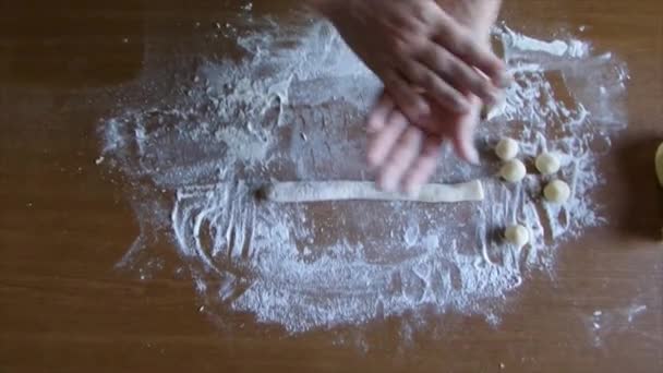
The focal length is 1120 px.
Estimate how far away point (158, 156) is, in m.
1.274
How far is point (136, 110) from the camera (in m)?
1.285
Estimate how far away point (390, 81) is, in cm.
118.1
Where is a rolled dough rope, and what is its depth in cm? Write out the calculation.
Position in the image: (368, 191)
Edges: (261, 191), (481, 193)
Apparent span = √((481 - 261)² + (193 - 191)²) = 220 px
Physical span ≈ 25.0 cm
Depth = focal length · physical span / apparent span = 1120 · 25.0 / 220 = 127.3 cm
